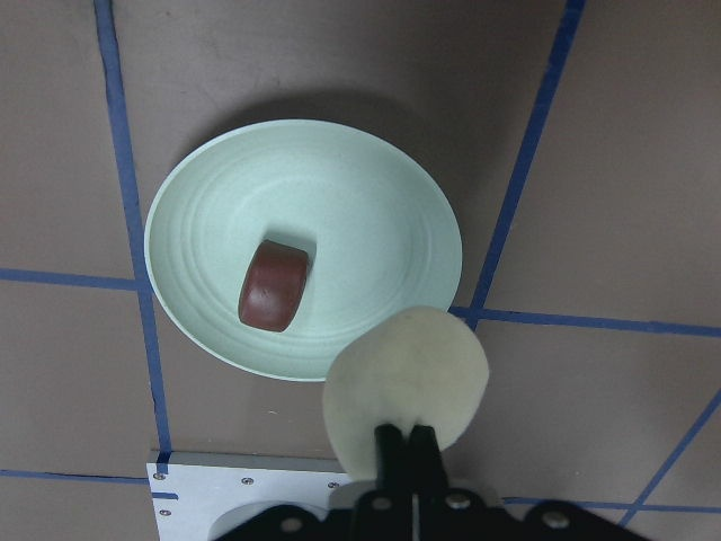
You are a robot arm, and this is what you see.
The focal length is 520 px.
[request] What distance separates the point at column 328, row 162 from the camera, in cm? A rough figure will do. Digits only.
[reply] 31
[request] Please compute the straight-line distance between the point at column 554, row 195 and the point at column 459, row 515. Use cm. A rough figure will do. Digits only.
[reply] 27
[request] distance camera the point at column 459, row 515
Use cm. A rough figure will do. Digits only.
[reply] 11
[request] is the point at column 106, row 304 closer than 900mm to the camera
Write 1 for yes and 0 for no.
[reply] 1
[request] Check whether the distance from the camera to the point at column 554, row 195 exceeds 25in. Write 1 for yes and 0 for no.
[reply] 0
